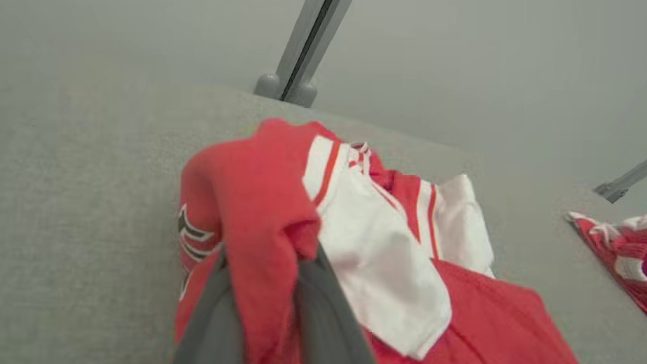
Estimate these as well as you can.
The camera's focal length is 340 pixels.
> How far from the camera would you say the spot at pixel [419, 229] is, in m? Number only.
0.247
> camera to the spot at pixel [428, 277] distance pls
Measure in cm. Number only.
16.9
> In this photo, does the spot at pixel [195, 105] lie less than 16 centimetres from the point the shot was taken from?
No.
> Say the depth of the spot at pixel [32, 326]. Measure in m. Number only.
0.122
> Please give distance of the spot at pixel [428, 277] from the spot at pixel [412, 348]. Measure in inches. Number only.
1.3
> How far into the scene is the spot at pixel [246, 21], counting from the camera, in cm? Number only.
52.6
